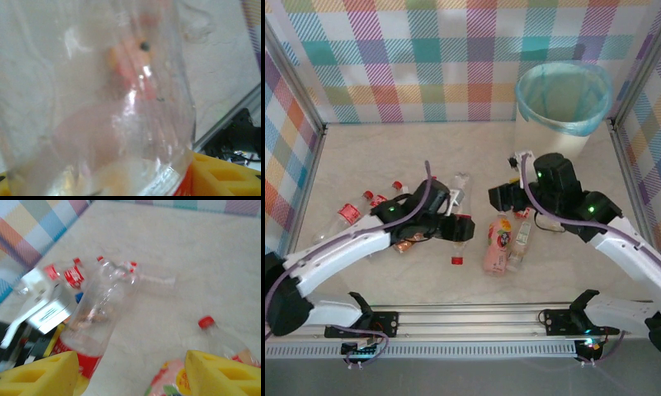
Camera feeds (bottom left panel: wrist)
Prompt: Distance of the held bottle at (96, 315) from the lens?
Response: 0.201 m

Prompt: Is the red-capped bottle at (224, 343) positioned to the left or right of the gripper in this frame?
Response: Right

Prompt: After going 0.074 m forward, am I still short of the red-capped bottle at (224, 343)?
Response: Yes

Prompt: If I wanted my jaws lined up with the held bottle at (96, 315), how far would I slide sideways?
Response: 0.042 m left

